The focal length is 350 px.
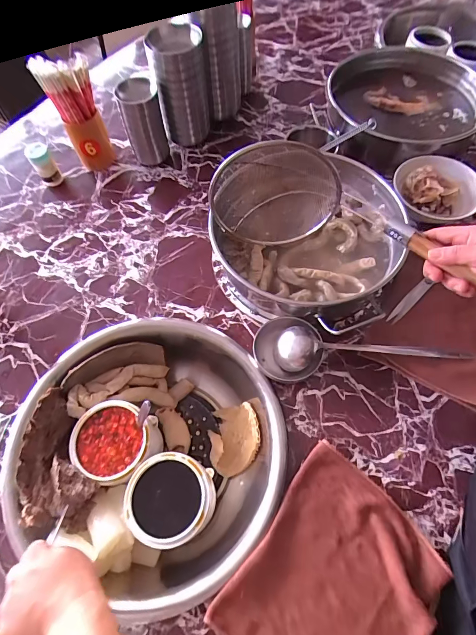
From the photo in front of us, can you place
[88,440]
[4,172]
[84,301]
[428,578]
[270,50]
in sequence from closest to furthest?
[428,578] < [88,440] < [84,301] < [4,172] < [270,50]

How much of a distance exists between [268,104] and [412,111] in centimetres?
35.9

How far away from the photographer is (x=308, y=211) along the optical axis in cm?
60.1

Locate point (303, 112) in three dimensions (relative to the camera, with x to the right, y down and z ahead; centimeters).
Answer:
(17.1, -53.3, 90.9)

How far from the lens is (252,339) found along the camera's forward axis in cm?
64.7

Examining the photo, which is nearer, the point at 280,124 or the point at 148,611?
the point at 148,611

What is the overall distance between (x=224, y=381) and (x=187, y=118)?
59.6 centimetres

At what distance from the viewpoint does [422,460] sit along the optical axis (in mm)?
547

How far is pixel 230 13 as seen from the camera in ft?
2.288

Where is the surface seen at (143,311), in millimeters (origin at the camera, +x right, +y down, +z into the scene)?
(-183, -12, 674)

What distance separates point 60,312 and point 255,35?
91.2 centimetres

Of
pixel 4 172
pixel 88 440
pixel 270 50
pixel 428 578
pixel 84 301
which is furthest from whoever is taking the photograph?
pixel 270 50

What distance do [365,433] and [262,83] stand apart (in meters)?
0.932

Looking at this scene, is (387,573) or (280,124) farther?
(280,124)

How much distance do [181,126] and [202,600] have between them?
0.893 metres

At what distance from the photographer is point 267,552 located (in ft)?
1.607

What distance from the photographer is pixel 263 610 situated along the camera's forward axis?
464mm

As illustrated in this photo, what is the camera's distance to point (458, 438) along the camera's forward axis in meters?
0.562

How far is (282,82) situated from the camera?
0.985m

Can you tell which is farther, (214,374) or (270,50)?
(270,50)

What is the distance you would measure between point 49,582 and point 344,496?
1.261ft

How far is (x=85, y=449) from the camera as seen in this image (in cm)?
55.4

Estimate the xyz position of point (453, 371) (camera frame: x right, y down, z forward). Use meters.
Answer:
(0.370, 0.092, 0.600)
